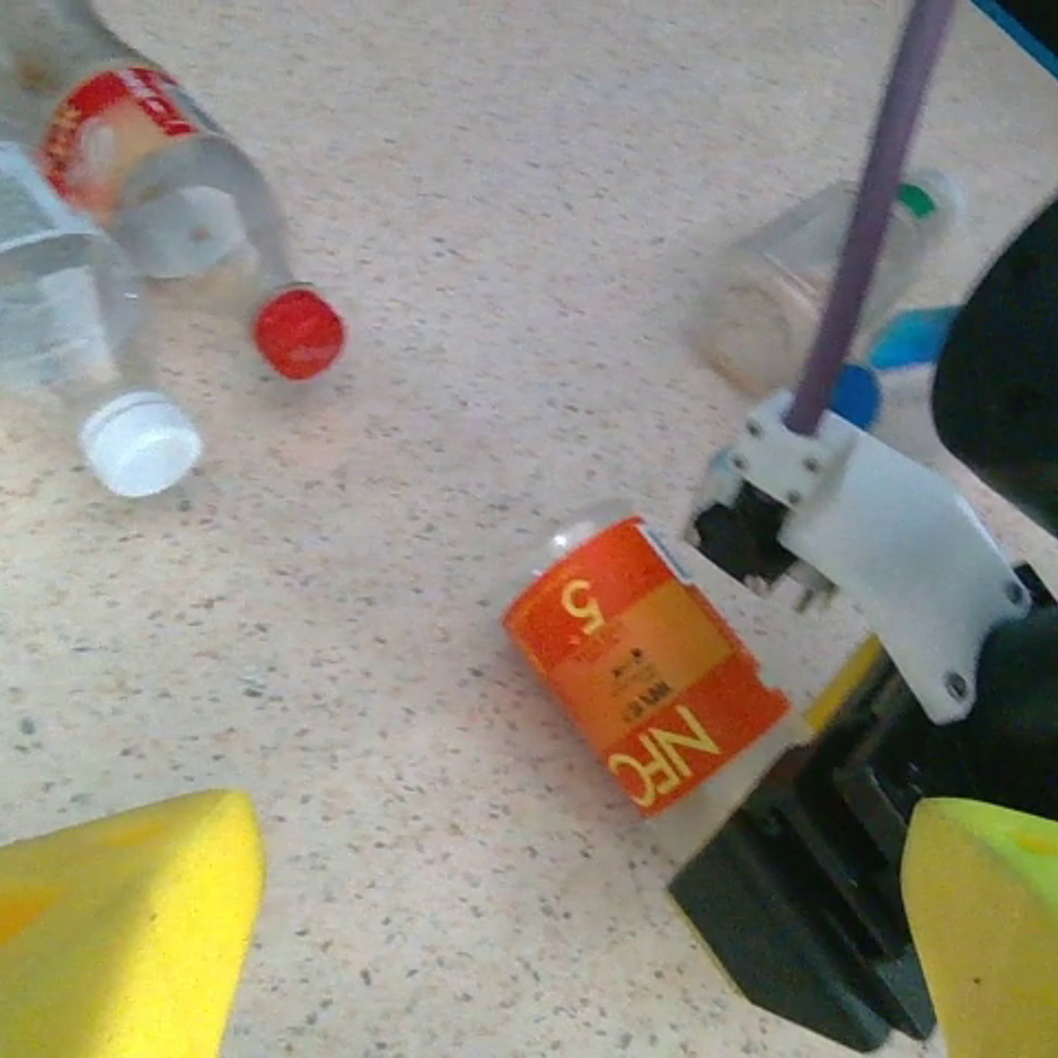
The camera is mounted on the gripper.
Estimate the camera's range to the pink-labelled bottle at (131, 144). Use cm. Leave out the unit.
29.8
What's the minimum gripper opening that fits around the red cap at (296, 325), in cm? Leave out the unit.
2.8
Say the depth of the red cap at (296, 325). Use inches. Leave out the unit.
11.7
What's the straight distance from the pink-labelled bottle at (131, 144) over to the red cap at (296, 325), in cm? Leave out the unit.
8.7
